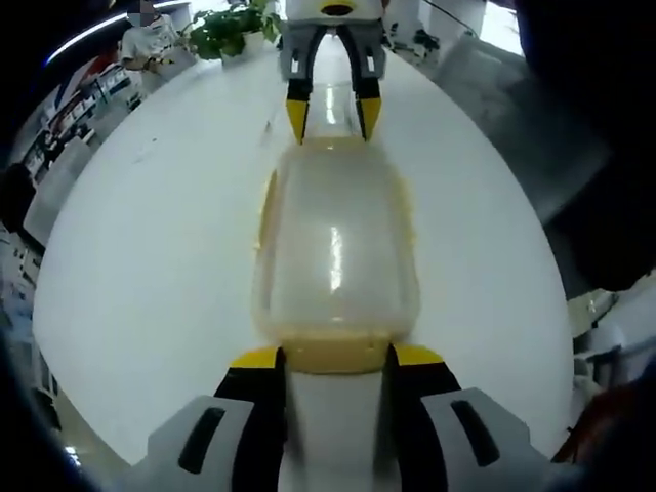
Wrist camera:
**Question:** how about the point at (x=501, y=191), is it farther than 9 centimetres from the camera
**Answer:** yes

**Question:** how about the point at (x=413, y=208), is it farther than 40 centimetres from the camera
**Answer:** no

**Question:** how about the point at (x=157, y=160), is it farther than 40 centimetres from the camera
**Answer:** no

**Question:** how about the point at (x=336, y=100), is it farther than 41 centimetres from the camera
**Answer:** no

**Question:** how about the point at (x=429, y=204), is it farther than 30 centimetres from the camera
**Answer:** no

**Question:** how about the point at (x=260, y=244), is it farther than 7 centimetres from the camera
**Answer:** yes

